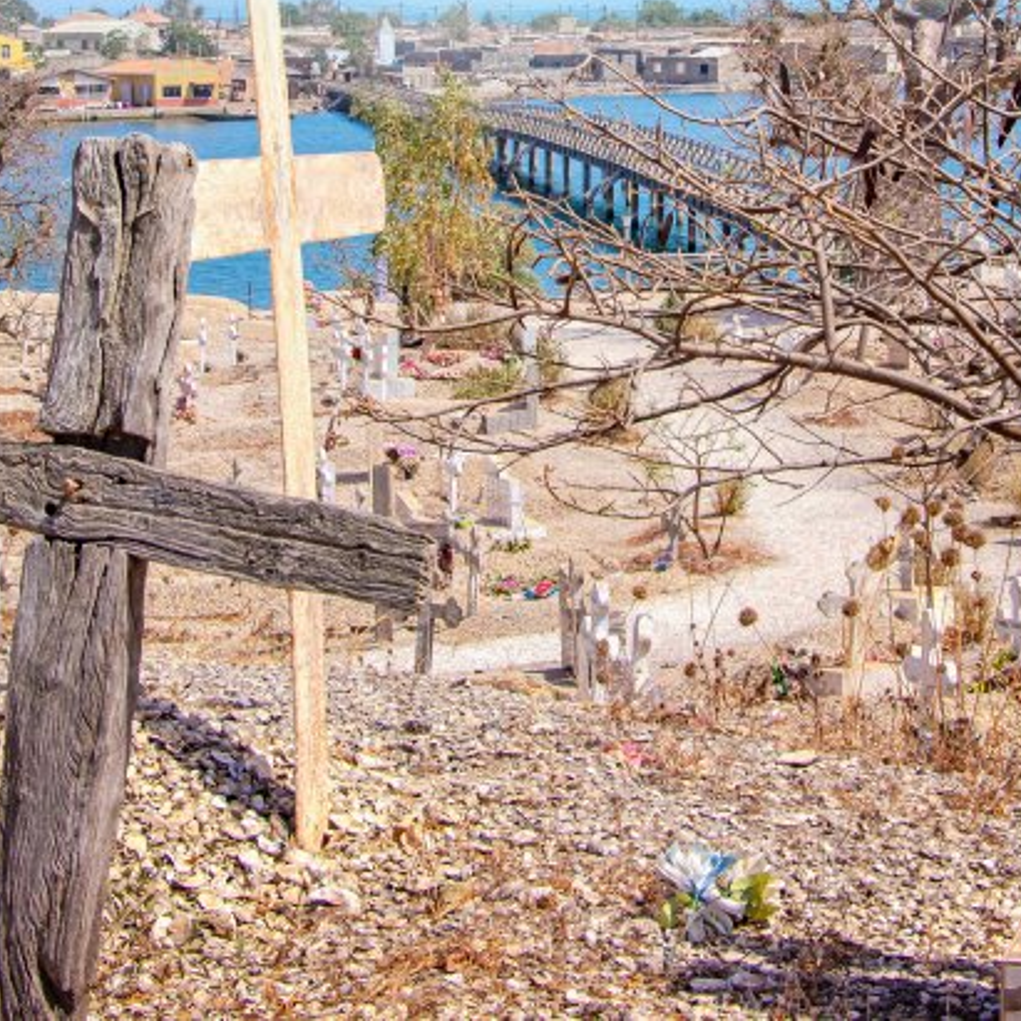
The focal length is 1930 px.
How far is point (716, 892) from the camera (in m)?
4.586
